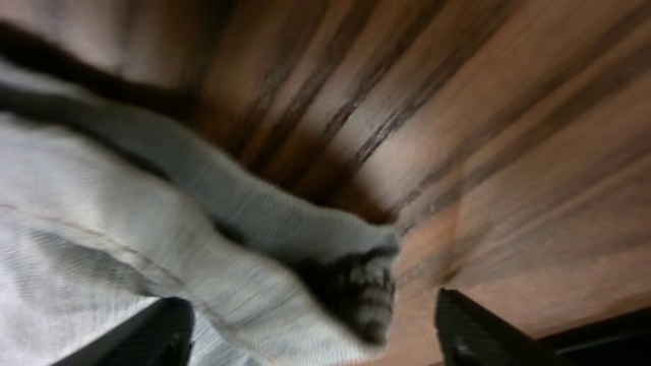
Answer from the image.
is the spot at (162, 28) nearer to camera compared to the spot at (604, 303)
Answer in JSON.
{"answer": true}

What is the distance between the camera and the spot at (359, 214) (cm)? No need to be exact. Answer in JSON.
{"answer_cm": 7}

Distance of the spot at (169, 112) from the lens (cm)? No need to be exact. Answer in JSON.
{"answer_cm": 5}

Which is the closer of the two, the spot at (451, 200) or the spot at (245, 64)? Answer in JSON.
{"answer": "spot at (245, 64)"}

